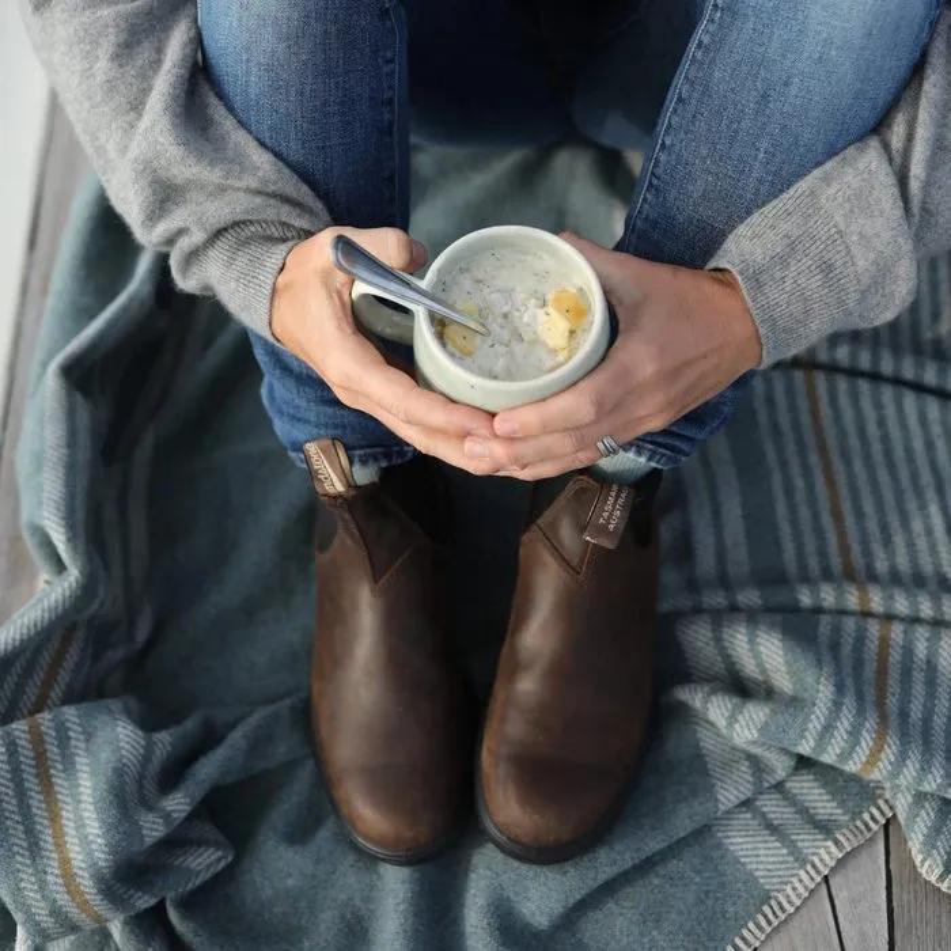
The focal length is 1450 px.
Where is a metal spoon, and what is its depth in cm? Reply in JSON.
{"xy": [394, 281], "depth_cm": 75.3}
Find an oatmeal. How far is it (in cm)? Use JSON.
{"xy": [514, 315], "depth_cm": 78.5}
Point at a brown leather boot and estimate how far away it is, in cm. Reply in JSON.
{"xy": [386, 660], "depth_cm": 104.3}
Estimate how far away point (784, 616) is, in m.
1.114
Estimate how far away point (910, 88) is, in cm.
90.2
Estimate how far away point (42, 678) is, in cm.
105.5
